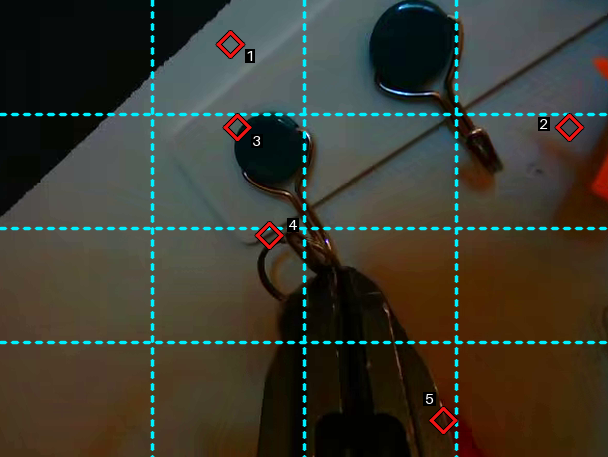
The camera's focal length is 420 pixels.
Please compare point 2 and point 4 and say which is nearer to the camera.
Point 2

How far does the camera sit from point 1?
12.0 cm

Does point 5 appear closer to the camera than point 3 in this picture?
Yes

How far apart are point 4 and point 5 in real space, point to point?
7.5 cm

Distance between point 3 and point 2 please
8.9 cm

